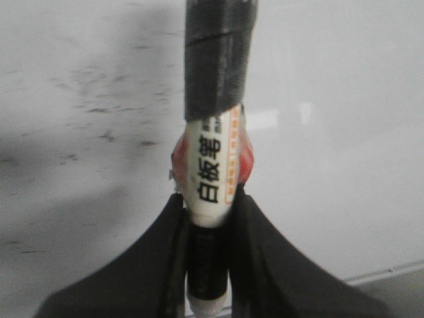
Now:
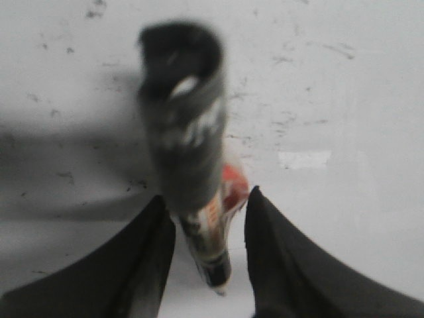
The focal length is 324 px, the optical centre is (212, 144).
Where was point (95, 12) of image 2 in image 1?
out of view
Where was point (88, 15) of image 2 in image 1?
out of view
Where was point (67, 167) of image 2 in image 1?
[7, 154]
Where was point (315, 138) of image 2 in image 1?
hidden
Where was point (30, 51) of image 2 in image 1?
out of view
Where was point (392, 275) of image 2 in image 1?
[293, 196]
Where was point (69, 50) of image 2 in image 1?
out of view
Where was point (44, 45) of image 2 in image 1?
out of view
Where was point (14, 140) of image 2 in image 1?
out of view
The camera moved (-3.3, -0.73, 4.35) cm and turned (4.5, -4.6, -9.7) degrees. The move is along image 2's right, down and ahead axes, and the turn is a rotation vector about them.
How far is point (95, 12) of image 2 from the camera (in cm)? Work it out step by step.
Same point in image 1: out of view, so can't triangulate
Estimated depth ≈ 9.6 cm
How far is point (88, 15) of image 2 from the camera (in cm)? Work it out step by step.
Same point in image 1: out of view, so can't triangulate
Estimated depth ≈ 9.7 cm
